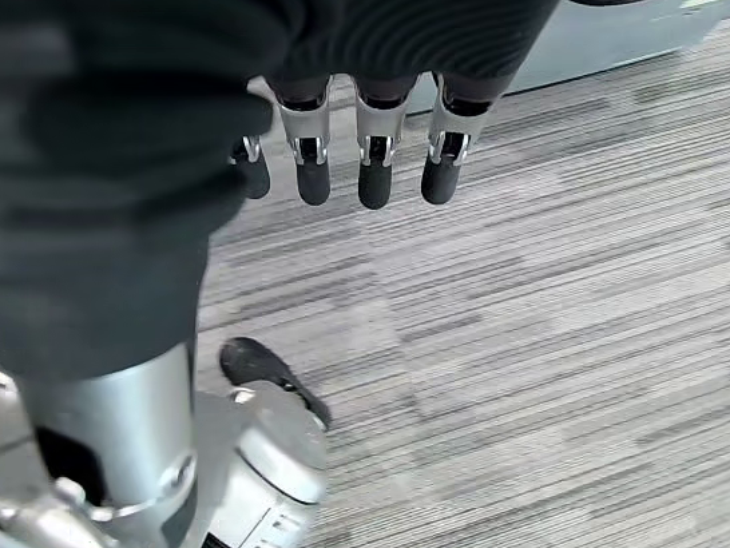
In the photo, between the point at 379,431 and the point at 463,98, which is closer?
the point at 463,98

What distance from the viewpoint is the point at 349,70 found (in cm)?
7.7

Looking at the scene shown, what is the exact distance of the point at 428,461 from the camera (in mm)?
580

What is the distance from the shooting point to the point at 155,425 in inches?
3.70

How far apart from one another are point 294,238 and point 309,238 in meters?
0.023

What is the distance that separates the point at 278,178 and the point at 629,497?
68.9cm

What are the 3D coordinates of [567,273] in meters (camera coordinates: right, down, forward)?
(0.314, -0.001, 0.669)

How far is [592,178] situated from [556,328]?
263 millimetres

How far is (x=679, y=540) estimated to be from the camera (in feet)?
1.912

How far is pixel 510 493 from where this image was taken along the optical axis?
0.579m

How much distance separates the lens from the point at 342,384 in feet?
1.956

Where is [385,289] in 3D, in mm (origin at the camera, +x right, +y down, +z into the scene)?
(31, 23, 637)

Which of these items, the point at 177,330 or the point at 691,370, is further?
the point at 691,370

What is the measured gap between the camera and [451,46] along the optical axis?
0.074m

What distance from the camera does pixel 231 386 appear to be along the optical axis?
0.582m

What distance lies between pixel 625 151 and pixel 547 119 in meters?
0.140

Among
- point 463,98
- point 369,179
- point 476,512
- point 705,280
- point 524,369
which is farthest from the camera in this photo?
point 705,280
